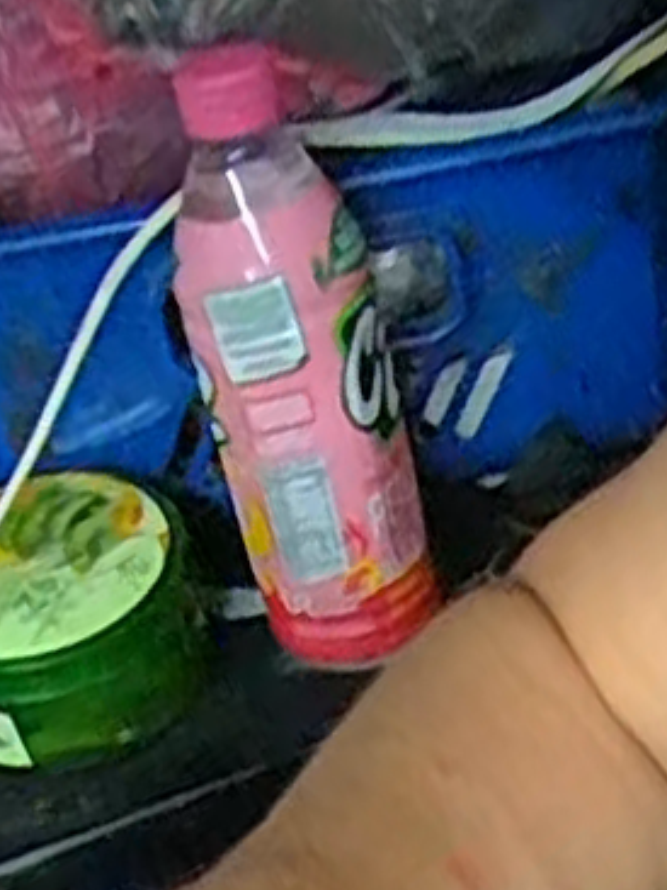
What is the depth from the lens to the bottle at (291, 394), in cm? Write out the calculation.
Edges: (213, 47), (368, 664)
Actual size across the line of sight ≈ 20.8 cm
Size in the image = √((368 - 213)² + (664 - 47)²) = 636 px
Focal length ≈ 1550 px
Distance = focal length × actual size / size in the image = 1550 × 20.8 / 636 = 50.7 cm
